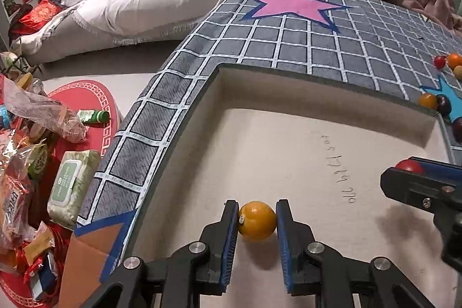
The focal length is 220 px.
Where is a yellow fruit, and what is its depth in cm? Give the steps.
Position in the image: (257, 220)
Edge pixels: (257, 200), (257, 241)
Size in the image = 241 - 200 = 41 px
True size ≈ 2.2 cm
Depth = focal length * true size / size in the image = 220 * 2.2 / 41 = 11.8 cm
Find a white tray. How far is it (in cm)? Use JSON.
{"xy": [325, 139], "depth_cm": 17.0}
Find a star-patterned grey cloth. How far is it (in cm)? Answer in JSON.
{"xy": [291, 36], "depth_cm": 26.5}
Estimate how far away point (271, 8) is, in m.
0.321
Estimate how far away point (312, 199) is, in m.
0.143
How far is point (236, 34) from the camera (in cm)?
26.7
